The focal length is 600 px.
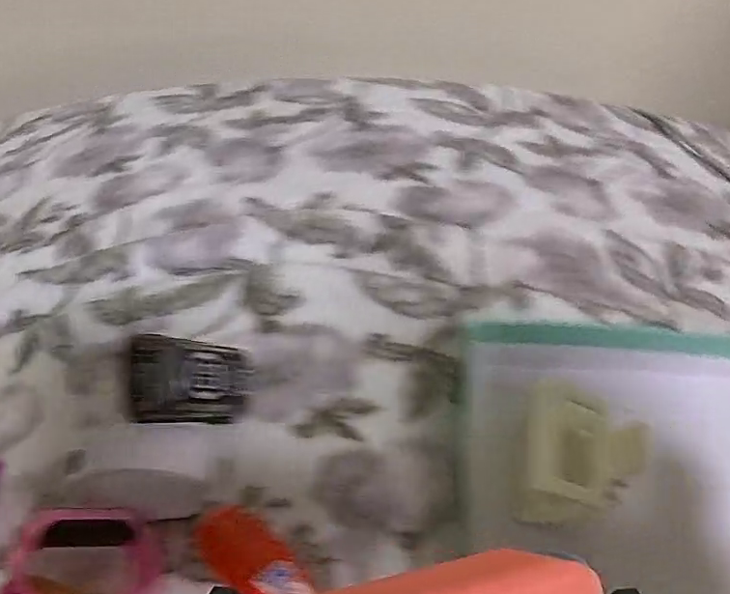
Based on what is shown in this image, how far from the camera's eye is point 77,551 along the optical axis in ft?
0.724

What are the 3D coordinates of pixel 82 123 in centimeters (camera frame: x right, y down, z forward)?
(-24.4, -16.4, 46.4)

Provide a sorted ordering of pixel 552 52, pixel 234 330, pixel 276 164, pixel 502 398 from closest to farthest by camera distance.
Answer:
pixel 502 398 < pixel 234 330 < pixel 276 164 < pixel 552 52

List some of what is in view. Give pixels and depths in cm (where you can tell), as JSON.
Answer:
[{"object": "black fob", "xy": [187, 380], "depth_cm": 21.1}, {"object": "pink watch", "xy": [81, 582]}, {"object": "floral bedspread", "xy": [134, 215], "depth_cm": 36.6}, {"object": "orange glue tube", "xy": [250, 558], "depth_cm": 19.9}]

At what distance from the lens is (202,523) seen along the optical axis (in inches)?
8.27

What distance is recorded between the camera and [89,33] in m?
0.463

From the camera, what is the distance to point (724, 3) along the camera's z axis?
400 millimetres

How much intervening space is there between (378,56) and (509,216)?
8.43 inches

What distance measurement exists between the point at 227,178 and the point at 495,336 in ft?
0.716

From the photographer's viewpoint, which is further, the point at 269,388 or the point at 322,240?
the point at 322,240

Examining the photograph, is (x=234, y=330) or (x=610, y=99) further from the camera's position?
(x=610, y=99)

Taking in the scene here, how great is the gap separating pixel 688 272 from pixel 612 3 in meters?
0.255

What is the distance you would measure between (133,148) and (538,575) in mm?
427

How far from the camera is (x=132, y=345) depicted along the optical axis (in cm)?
21.1

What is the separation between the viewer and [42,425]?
0.266 metres

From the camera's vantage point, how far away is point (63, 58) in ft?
1.567

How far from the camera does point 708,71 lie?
0.446 m

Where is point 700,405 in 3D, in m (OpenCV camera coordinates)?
(0.164, 0.046, 0.255)
